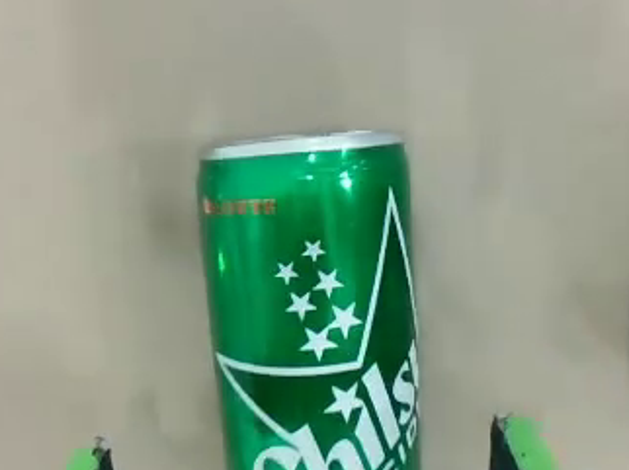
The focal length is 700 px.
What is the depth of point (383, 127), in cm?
19.6
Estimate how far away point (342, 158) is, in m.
0.148
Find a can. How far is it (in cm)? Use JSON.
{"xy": [305, 213], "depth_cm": 14.8}
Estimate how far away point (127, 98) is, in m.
0.191
